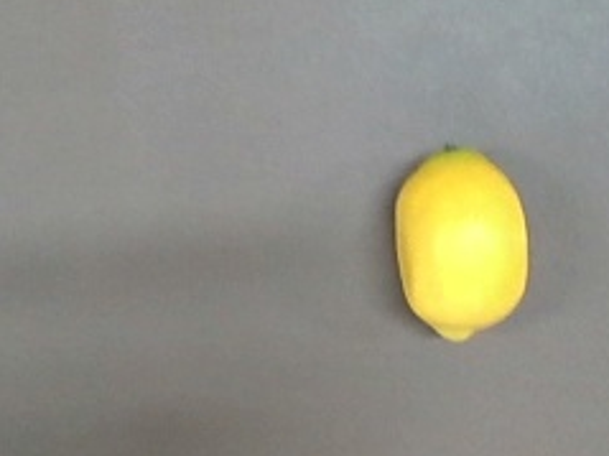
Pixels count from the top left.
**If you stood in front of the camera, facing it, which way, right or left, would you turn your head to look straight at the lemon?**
left

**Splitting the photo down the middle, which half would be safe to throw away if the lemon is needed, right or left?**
left

